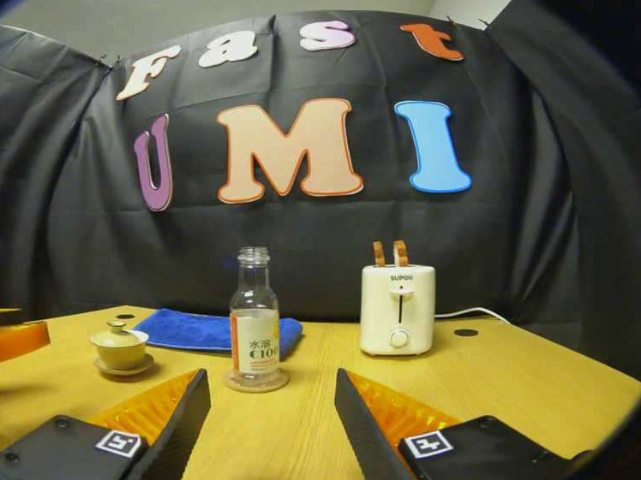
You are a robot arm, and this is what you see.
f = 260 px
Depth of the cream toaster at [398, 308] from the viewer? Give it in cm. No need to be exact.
approximately 41 cm

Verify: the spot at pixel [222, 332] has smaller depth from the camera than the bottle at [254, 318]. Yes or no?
no

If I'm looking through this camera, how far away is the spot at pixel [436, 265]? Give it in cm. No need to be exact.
approximately 60 cm

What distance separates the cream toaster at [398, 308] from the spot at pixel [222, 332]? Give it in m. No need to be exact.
approximately 0.33 m

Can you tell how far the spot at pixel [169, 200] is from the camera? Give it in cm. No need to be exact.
approximately 66 cm

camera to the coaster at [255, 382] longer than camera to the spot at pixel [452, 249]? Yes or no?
no

